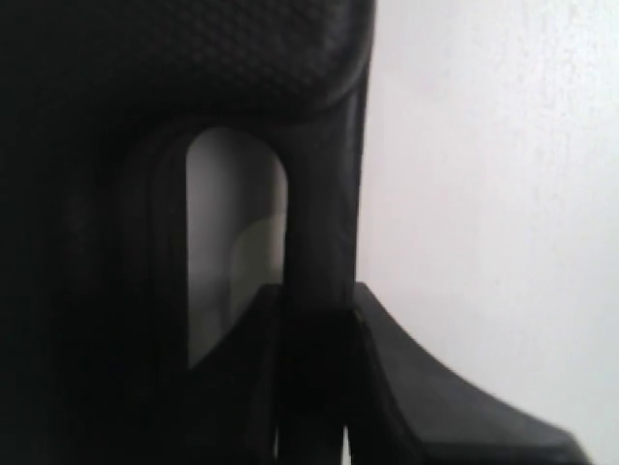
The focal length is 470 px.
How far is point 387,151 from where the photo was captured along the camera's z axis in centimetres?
12.0

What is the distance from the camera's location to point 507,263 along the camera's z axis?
127 mm

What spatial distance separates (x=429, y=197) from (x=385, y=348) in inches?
1.98

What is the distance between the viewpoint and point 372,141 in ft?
0.39

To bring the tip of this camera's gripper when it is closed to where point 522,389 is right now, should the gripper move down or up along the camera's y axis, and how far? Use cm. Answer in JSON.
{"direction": "down", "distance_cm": 1.9}

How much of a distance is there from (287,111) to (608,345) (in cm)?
11.9

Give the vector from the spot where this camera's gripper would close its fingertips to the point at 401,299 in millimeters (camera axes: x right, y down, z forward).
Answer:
(24, -8, 10)

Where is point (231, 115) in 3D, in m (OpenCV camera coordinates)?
(-0.011, -0.014, 0.069)

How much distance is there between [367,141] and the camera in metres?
0.12

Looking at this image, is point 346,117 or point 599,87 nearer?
point 346,117

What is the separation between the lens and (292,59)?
2.53 inches

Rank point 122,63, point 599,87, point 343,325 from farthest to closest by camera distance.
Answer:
point 599,87 > point 343,325 > point 122,63

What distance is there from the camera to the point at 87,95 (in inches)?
2.55

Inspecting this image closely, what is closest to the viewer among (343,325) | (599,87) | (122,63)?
(122,63)

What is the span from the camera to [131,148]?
0.07 metres

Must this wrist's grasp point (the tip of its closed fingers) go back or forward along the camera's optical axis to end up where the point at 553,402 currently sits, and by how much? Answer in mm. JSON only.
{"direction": "forward", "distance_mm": 18}

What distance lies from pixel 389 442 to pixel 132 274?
50 mm

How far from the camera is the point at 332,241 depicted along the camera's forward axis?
0.09m

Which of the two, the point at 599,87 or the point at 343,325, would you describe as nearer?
the point at 343,325

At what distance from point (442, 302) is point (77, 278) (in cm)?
9.3

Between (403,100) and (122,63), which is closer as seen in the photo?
(122,63)

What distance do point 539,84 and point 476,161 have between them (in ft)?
0.07

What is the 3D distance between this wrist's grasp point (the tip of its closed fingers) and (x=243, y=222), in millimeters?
34

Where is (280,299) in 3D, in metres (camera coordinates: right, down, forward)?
(-0.006, 0.019, 0.104)

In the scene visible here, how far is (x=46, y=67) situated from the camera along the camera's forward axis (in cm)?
6.3

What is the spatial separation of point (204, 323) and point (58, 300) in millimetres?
59

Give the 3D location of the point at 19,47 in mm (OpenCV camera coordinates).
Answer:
(-37, -21, 63)
